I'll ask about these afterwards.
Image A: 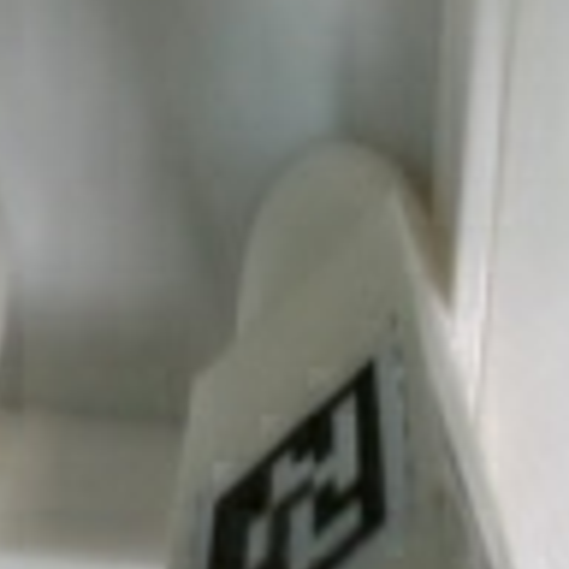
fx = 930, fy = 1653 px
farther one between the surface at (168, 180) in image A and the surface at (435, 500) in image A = surface at (168, 180) in image A
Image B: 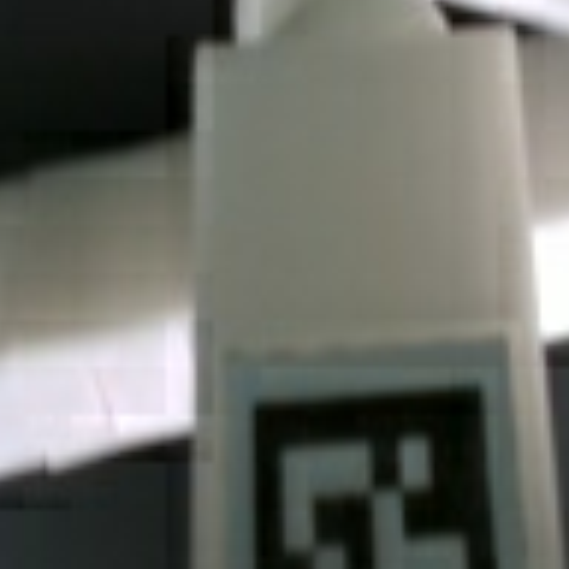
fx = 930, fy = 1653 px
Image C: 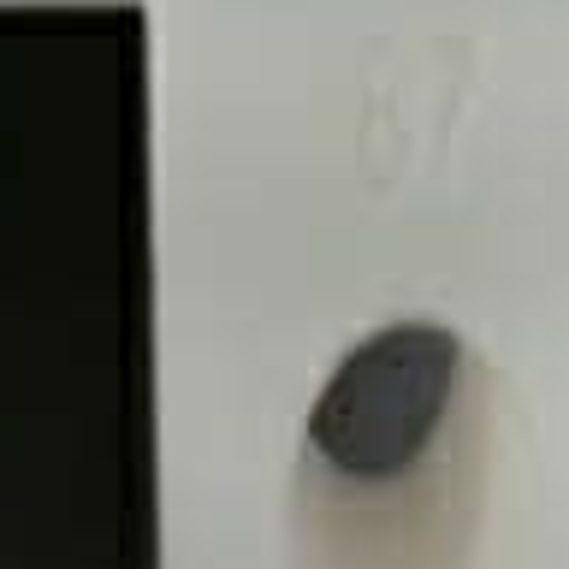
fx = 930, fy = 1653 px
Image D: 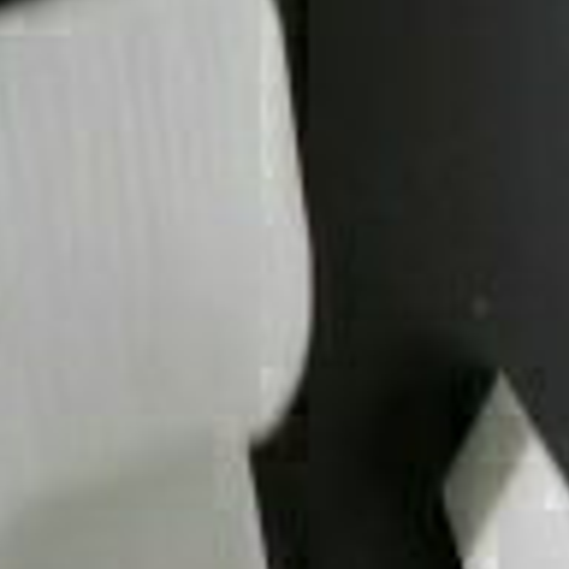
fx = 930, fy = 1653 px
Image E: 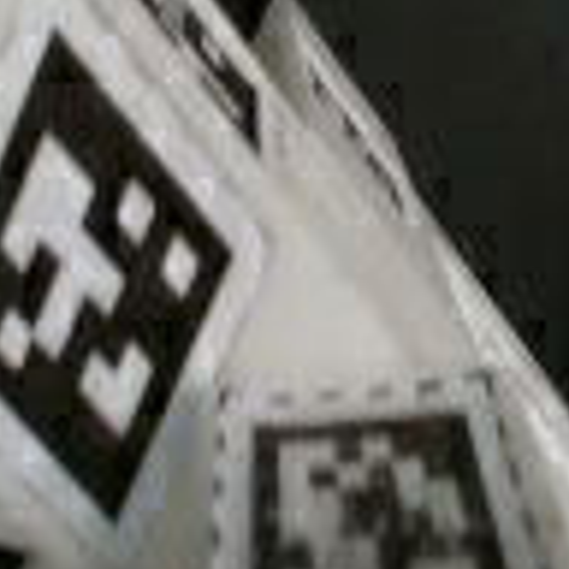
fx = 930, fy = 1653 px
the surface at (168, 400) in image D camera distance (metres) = 0.123
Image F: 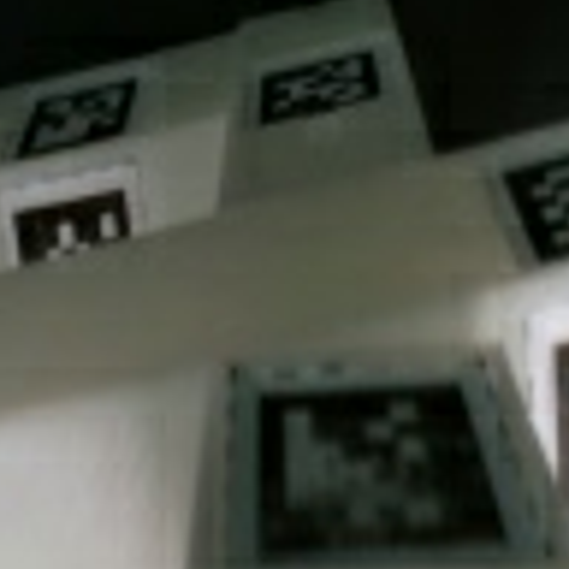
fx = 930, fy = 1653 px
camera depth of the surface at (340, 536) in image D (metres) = 0.217
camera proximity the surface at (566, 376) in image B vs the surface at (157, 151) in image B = surface at (157, 151) in image B
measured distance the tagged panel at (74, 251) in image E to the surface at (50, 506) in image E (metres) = 0.015
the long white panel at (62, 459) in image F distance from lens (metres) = 0.101
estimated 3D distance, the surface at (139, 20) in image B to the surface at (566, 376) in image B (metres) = 0.117
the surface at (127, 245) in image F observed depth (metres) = 0.125
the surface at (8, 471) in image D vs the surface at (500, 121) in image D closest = surface at (8, 471) in image D
